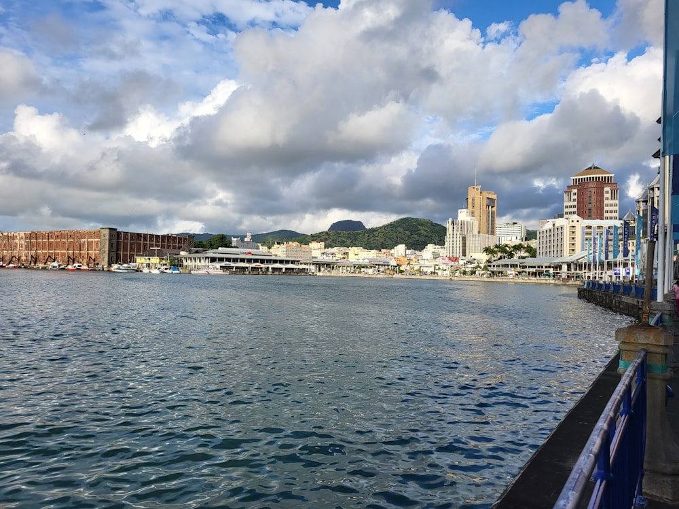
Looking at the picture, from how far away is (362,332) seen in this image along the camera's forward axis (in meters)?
34.8

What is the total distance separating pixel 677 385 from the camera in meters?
13.4

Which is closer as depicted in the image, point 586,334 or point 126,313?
point 586,334

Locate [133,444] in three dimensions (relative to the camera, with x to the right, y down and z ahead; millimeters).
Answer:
(-4950, 4558, 11977)

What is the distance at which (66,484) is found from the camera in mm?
9820

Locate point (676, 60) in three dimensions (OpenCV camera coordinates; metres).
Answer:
(10.32, -5.93, 15.27)

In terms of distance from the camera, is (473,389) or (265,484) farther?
(473,389)

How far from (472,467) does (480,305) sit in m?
60.5

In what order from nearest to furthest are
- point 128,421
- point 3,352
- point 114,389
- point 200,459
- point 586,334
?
point 200,459 < point 128,421 < point 114,389 < point 3,352 < point 586,334

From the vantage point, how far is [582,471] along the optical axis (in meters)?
3.15

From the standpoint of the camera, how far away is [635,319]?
153ft

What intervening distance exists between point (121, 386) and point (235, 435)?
6895mm

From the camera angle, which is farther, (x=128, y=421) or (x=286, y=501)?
(x=128, y=421)

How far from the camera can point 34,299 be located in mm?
56188

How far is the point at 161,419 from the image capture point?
549 inches

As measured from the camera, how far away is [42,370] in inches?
768

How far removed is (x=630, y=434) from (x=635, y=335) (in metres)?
2.21

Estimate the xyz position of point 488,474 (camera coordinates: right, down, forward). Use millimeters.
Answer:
(3176, 4695, 10625)

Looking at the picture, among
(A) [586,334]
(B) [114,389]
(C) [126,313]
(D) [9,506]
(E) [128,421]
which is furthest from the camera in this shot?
(C) [126,313]

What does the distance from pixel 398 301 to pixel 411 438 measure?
60.1 metres

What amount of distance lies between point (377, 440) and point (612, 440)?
341 inches

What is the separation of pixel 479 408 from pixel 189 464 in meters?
9.12

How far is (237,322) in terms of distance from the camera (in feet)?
130
